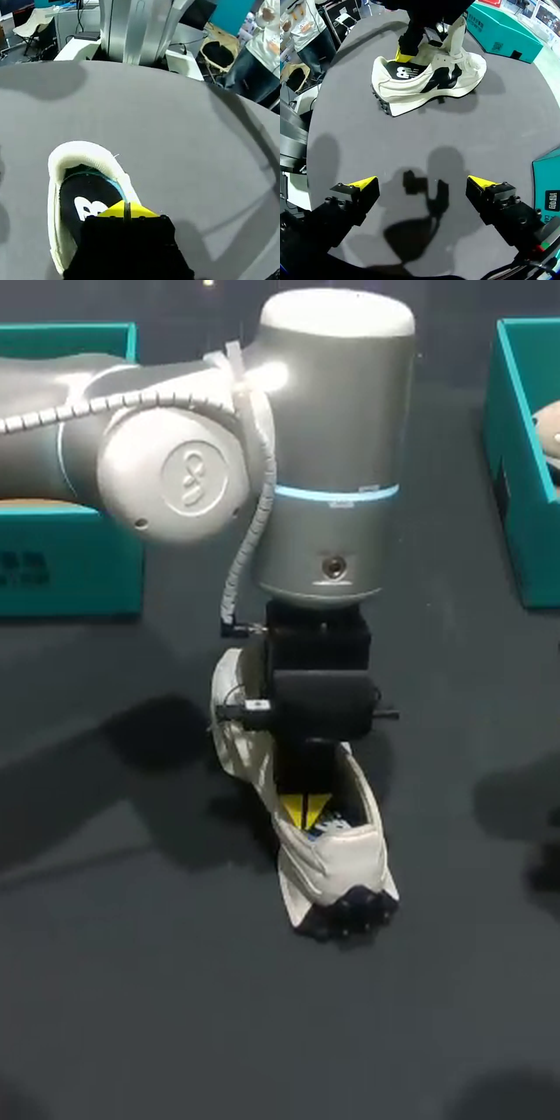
pixel (119, 138) depth from viewpoint	231 millimetres
sensor-to-pixel (199, 142) distance	255 millimetres
more distant of pixel (101, 19) / the black insole seen at (83, 205)	pixel (101, 19)
pixel (196, 132) depth estimate	265 millimetres
camera depth of pixel (131, 80)	301 millimetres
measured distance the black insole seen at (83, 205) to pixel (199, 142)	217 millimetres
distance camera to pixel (170, 136)	250 millimetres
